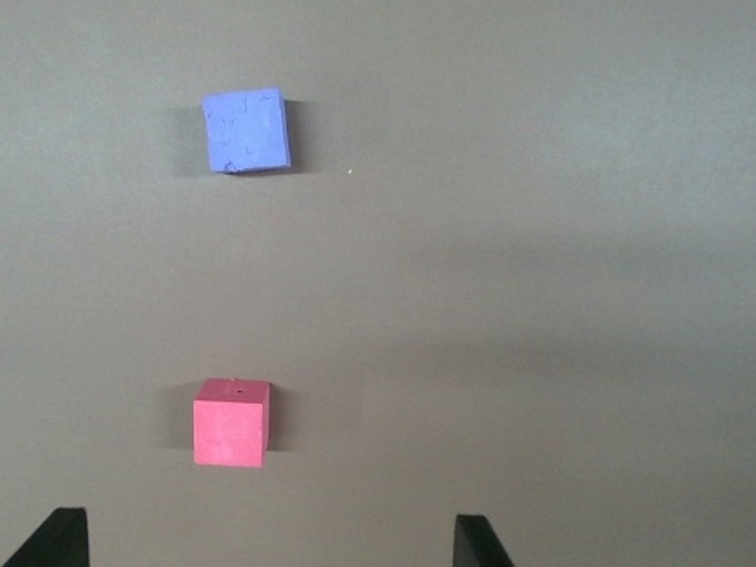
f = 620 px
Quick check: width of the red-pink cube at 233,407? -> 64 mm.
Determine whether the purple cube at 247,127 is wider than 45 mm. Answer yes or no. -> Yes.
